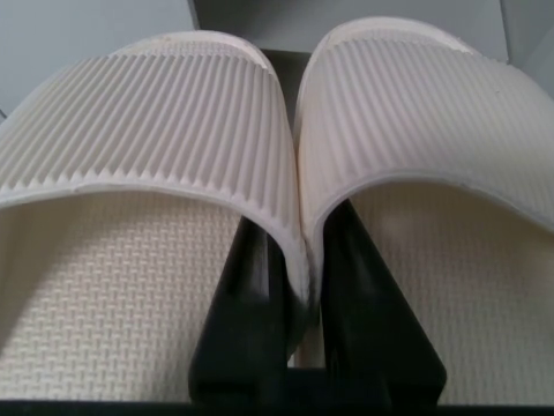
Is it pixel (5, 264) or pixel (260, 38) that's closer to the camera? pixel (5, 264)
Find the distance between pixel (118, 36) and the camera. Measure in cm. approx. 31.5 cm
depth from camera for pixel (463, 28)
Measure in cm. approx. 38.5 cm
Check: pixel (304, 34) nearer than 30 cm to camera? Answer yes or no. no
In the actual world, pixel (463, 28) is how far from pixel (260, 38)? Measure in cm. approx. 21.0 cm
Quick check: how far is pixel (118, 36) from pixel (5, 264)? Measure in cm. approx. 26.1 cm
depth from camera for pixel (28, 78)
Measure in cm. approx. 37.5 cm
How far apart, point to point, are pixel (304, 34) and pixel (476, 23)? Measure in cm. approx. 17.6 cm
